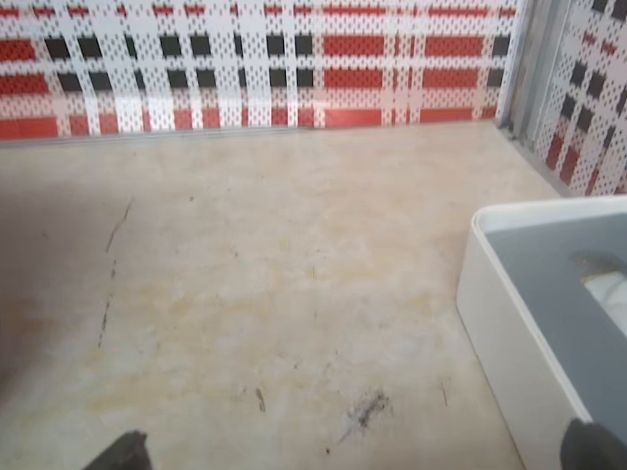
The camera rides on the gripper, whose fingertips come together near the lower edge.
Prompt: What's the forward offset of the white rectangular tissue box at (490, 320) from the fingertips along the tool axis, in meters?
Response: 0.121

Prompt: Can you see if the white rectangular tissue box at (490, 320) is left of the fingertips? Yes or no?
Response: No

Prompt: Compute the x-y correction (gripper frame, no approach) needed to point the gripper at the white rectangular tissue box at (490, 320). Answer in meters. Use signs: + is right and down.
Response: [0.072, 0.058]

